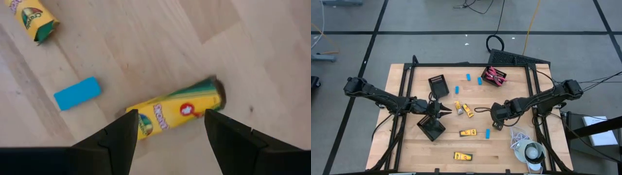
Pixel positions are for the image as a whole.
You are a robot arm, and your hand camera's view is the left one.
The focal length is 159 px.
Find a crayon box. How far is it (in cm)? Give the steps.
Pixel: (177, 113)
Edges: (172, 93), (184, 123)
Apparent size = √((184 − 172)² + (123 − 93)²) = 32 px
Actual size ≈ 3.4 cm
Distance = focal length × actual size ÷ apparent size = 159 × 3.4 ÷ 32 = 16.9 cm
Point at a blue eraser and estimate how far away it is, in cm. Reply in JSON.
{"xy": [78, 93], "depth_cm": 17.5}
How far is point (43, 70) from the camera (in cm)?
18.7
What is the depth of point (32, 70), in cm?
18.8
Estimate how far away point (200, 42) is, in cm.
17.2
